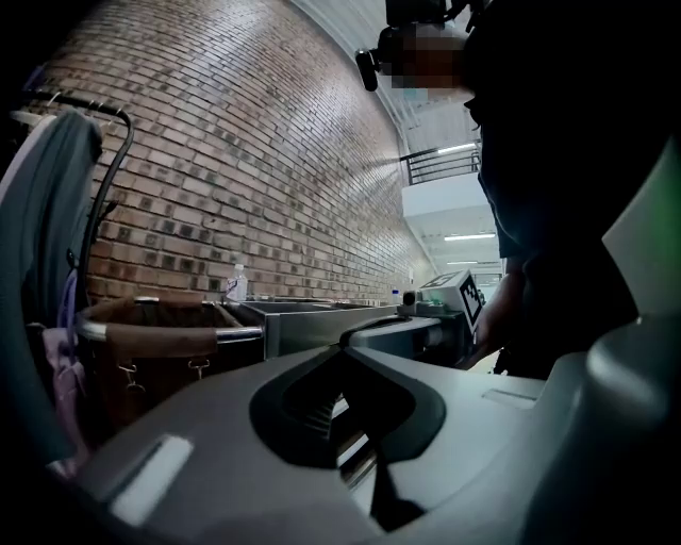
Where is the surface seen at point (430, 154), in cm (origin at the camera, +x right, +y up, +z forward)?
(186.4, 240.1, 263.8)

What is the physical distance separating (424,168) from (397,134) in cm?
134.9

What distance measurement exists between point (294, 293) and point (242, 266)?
34.2 cm

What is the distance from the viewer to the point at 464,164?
225.7cm

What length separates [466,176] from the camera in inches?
78.49

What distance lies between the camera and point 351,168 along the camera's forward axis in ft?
4.423

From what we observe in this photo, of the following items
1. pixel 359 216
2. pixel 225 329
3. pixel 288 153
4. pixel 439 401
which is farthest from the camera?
pixel 359 216

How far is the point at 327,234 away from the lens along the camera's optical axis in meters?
1.066

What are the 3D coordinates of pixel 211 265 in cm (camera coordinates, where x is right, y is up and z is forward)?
(-49.6, 2.0, 52.3)

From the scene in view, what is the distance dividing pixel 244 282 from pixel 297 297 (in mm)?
349

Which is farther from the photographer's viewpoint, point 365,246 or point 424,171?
point 424,171

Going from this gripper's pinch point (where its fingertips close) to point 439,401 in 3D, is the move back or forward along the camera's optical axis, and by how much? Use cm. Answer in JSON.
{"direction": "back", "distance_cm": 7.3}

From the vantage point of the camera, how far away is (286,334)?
265mm

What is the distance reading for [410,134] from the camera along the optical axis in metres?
3.395

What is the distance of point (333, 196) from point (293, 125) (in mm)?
571

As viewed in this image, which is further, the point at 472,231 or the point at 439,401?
the point at 472,231

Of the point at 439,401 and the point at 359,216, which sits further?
the point at 359,216

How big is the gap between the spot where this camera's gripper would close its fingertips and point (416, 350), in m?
0.087

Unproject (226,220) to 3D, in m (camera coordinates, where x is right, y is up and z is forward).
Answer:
(-0.470, 0.207, 0.568)

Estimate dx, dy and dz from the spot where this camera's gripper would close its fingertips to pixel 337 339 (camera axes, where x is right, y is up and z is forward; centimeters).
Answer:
(-1.3, -10.9, 25.5)

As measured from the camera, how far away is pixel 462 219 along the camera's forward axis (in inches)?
96.98

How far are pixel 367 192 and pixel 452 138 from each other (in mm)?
4242

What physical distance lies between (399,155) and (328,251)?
10.843 ft

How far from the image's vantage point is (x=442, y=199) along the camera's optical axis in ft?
7.361

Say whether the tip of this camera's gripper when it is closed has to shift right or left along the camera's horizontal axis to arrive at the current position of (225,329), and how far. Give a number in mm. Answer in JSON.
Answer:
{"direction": "left", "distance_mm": 180}

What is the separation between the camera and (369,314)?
477 millimetres

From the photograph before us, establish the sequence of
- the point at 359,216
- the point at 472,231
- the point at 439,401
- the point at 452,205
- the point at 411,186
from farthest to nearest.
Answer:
the point at 472,231, the point at 411,186, the point at 452,205, the point at 359,216, the point at 439,401
